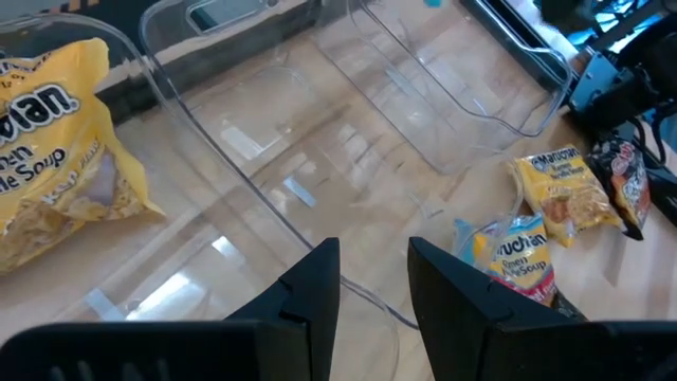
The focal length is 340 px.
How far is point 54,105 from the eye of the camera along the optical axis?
161 millimetres

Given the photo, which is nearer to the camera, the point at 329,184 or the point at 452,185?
the point at 329,184

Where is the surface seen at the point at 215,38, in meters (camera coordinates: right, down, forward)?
(-0.105, -0.128, 0.283)

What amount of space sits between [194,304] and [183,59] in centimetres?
18.9

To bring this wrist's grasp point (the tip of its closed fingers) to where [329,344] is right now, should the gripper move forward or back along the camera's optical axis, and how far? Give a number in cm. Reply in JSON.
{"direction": "back", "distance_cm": 2.6}

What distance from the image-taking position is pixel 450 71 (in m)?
0.469

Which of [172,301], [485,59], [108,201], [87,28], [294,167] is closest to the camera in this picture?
[87,28]

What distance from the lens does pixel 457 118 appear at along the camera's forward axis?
43.7 cm

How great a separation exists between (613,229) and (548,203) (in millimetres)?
187

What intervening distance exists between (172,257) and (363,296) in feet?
0.504

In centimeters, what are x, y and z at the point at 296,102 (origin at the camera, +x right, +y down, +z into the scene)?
(-4.4, -9.0, 34.0)

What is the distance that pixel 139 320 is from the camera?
0.737 ft

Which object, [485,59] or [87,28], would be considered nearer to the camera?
[87,28]

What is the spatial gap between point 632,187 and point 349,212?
394mm

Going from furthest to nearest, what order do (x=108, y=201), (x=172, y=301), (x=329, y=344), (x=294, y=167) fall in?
(x=294, y=167), (x=172, y=301), (x=108, y=201), (x=329, y=344)

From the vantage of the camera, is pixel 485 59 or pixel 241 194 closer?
pixel 241 194

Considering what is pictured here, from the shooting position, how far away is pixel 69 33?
0.176m

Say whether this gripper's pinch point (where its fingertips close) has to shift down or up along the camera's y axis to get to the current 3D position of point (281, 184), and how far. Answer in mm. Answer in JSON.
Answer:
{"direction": "up", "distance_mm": 26}

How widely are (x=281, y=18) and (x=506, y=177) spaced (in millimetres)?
322

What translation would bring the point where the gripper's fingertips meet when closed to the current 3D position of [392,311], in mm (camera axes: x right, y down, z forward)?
(35, 85, 190)

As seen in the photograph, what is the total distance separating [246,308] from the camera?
0.063m

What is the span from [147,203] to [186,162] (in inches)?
2.13

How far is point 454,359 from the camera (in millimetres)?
72

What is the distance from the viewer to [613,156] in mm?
443

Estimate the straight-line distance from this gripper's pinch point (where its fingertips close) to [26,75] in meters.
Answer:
0.176

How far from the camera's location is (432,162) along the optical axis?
0.387 meters

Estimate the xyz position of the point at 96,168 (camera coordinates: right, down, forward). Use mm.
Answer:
(-135, -13, 186)
